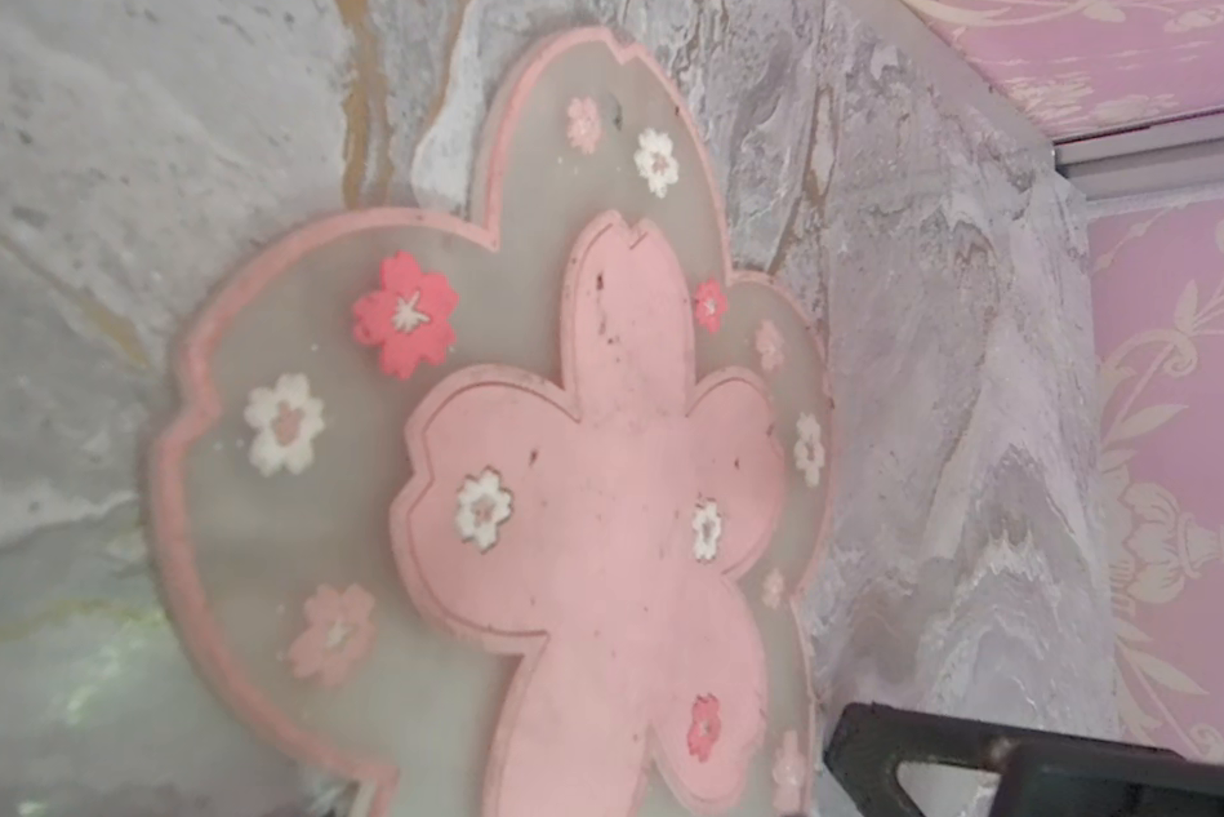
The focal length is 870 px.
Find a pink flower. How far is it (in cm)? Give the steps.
Position in the image: (405, 315)
Opposite edges: (379, 361), (438, 273)
Span in pixels = √((438 − 379)² + (361 − 273)²) = 106 px
True span ≈ 1.4 cm
Distance = focal length × true span / span in pixels = 870 × 1.4 / 106 = 11.5 cm
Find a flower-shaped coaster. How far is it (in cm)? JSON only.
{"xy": [492, 493], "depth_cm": 12.2}
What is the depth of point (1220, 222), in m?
0.482
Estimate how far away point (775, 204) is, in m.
0.195
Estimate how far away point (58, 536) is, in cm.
8.1
